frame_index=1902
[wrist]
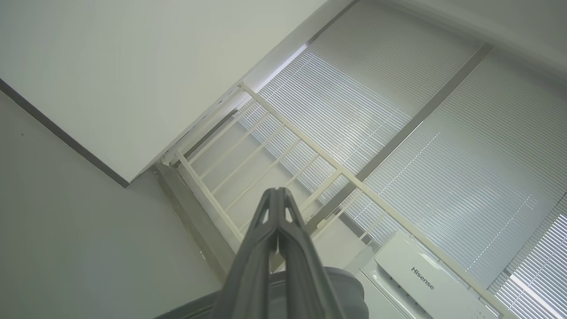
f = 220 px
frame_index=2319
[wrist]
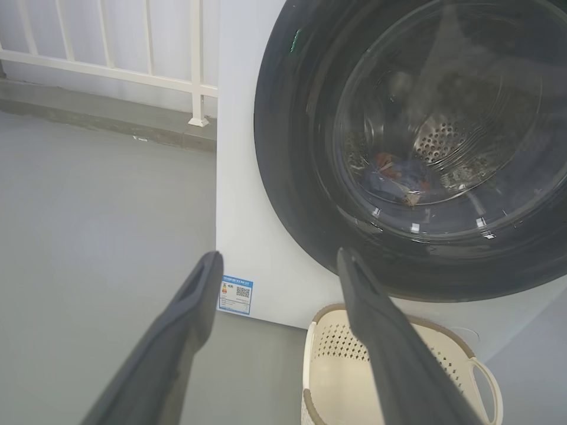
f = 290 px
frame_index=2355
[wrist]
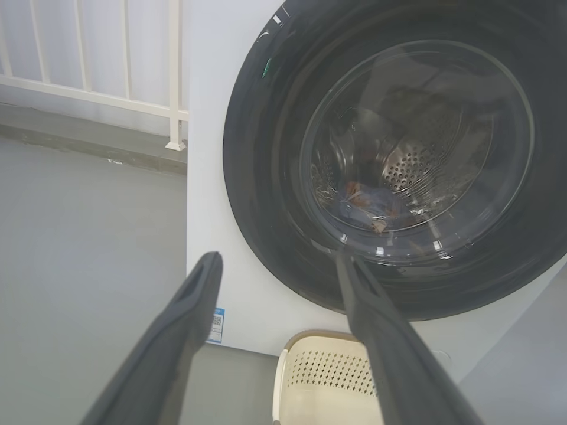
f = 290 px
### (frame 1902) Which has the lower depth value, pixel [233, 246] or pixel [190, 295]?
pixel [190, 295]

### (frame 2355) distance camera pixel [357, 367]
53.6 centimeters

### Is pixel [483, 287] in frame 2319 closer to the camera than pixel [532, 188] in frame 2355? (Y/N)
N

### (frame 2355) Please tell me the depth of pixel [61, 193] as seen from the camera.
94.7 centimeters

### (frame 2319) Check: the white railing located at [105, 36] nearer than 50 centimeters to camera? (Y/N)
N

